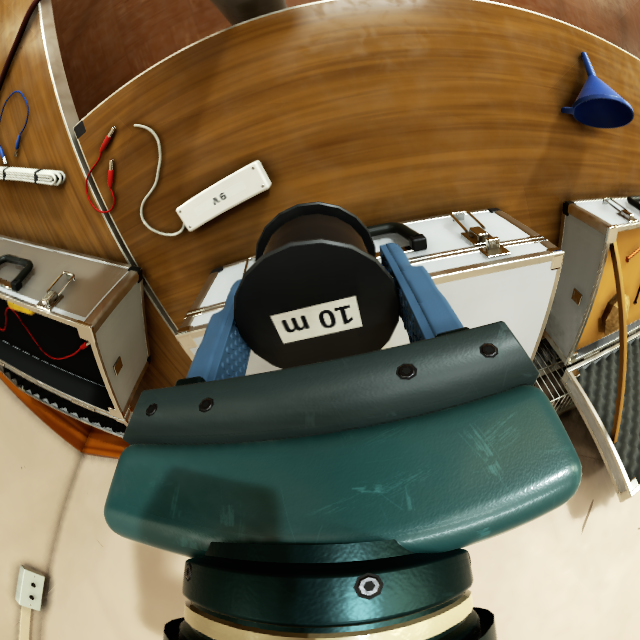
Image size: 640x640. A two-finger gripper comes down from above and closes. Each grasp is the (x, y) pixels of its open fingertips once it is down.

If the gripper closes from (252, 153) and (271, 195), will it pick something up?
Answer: No

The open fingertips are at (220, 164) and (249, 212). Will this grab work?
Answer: Yes

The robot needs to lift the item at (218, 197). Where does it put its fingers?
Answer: [[212, 175], [234, 213]]

